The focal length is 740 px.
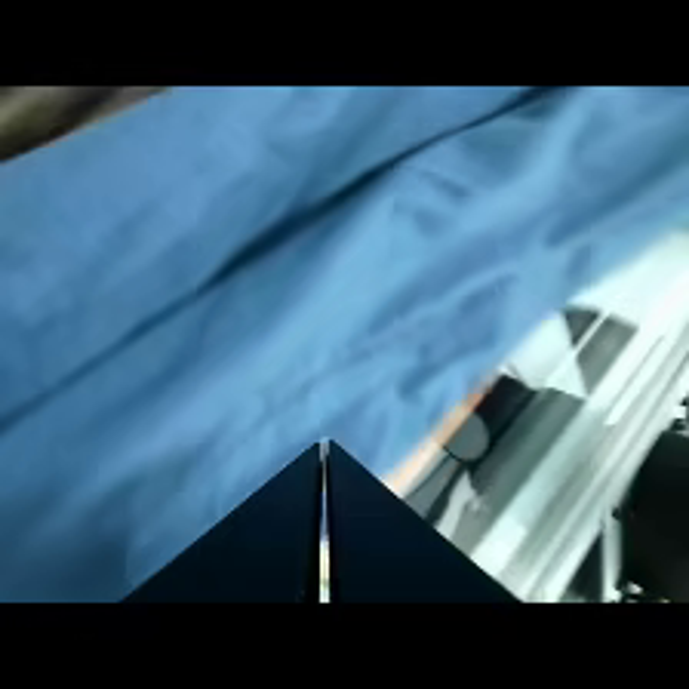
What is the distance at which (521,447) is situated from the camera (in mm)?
447

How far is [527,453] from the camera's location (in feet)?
1.492

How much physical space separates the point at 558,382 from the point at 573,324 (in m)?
0.038

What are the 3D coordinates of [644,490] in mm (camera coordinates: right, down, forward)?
(246, 102, 563)

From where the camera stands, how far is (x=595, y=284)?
44.4 centimetres

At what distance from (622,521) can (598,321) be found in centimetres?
18.8

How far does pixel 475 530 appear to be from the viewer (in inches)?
17.06

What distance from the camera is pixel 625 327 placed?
0.508 m

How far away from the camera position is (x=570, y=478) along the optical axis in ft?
1.723

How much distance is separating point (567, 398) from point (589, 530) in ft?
0.395

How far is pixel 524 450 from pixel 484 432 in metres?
0.062

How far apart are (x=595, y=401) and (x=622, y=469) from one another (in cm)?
8.4

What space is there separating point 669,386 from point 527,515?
0.705 ft

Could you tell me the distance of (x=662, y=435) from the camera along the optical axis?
1.917 ft

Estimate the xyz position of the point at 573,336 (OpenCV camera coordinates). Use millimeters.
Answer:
(153, -12, 449)

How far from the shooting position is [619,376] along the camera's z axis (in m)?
0.526

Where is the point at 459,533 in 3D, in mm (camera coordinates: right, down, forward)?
(79, 101, 421)

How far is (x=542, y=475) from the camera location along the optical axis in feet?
1.589
